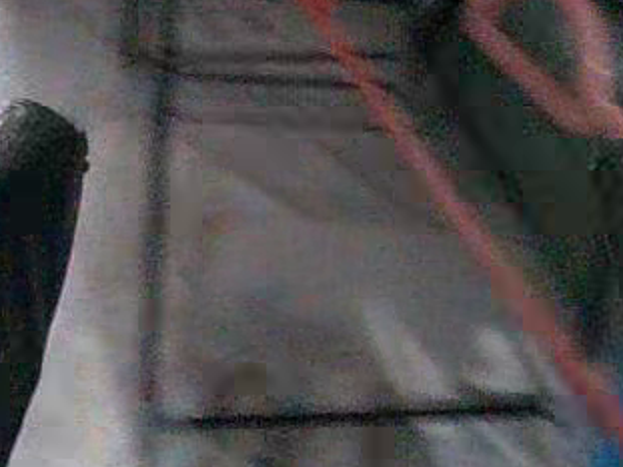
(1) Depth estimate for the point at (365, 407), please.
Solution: 104.2 cm
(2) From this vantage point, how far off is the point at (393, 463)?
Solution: 99.5 cm
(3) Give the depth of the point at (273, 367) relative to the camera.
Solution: 105.9 cm
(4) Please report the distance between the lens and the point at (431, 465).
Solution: 100.2 cm
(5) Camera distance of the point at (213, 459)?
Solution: 95.8 cm
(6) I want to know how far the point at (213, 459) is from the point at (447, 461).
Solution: 27.8 cm
